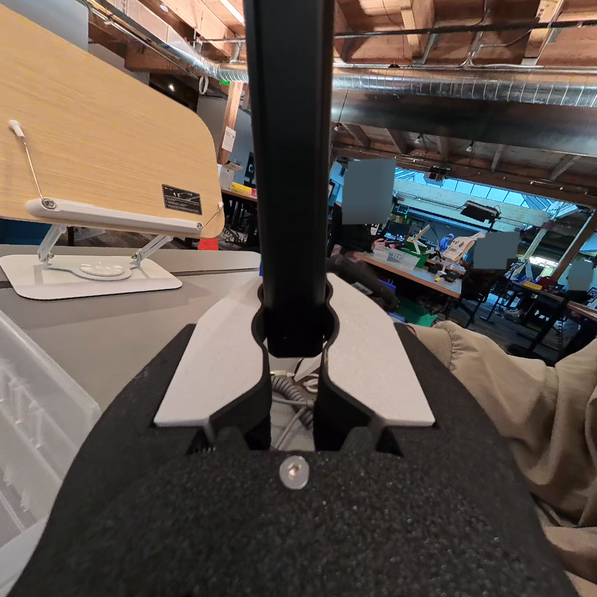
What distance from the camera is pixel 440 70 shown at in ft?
10.006

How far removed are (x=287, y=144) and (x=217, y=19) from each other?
6296mm

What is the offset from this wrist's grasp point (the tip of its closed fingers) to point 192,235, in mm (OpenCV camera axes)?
(-188, -102, 303)

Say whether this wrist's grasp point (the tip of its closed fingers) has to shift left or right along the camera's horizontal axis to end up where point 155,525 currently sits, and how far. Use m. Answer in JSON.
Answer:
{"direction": "left", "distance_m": 0.023}

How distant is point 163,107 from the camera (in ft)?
1.373

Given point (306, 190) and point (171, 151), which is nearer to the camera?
point (306, 190)

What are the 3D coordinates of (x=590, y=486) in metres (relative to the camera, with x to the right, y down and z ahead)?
(0.337, 0.218, 0.290)

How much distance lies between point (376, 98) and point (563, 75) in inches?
88.04

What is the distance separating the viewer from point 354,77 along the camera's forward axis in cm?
357.4

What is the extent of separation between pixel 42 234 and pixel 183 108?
1.988 meters

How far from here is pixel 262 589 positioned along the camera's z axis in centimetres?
3.7

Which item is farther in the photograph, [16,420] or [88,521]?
[16,420]

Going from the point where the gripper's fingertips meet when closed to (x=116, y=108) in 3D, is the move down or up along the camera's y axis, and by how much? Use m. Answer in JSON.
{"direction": "up", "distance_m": 0.263}

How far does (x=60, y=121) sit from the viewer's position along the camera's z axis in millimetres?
309

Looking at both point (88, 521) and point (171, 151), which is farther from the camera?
point (171, 151)

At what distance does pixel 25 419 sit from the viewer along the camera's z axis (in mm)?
139

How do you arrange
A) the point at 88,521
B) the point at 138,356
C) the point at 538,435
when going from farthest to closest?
the point at 538,435 → the point at 138,356 → the point at 88,521

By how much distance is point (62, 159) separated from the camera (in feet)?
1.007

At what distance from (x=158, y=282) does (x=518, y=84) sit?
409.8 cm

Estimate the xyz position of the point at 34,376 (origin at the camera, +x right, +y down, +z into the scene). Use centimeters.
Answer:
(-14.1, 4.1, 13.4)

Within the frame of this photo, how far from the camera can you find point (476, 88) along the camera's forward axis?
9.505ft

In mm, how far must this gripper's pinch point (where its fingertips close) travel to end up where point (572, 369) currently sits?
455

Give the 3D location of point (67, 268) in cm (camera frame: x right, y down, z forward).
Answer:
(-37.9, -4.9, 41.1)

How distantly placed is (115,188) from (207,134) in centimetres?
22.8

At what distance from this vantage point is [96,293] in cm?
38.2

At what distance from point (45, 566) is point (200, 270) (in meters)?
0.615

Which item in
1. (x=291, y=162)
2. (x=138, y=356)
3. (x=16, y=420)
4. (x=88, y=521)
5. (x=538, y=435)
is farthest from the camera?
(x=538, y=435)
